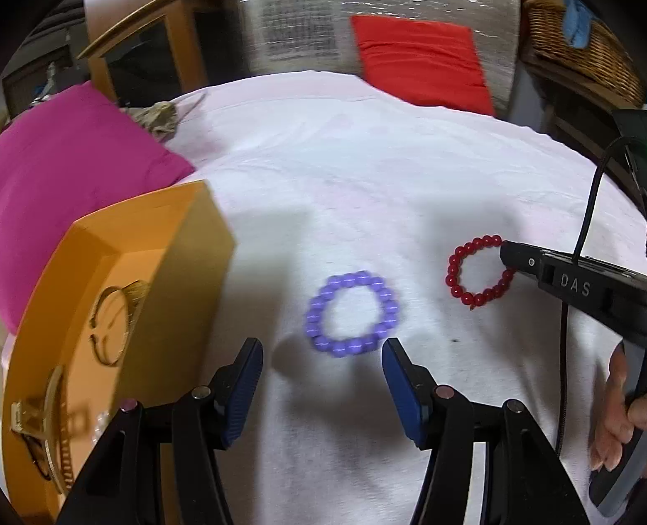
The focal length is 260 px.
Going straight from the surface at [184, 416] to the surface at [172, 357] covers 6 centimetres.
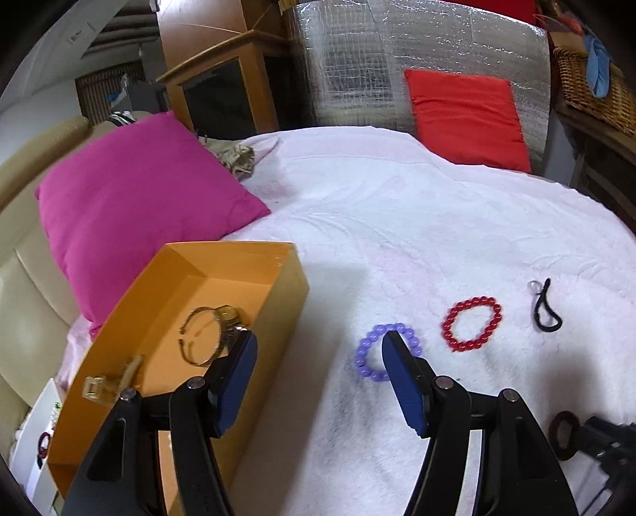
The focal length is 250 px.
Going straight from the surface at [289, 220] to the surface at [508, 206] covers 38 centimetres.
